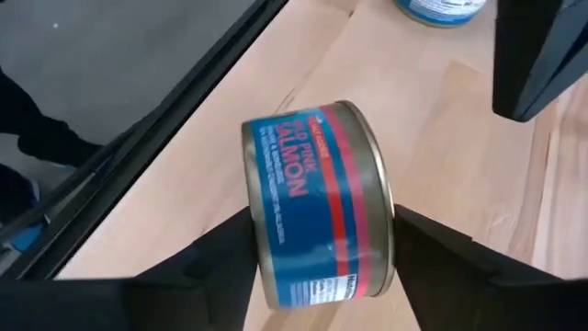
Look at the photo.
<question>Measure the salmon can for me, longest side. In millimetres, please.</question>
<answer>67 mm</answer>
<question>What gripper opening do I need for the salmon can (millimetres)?</question>
<answer>43 mm</answer>
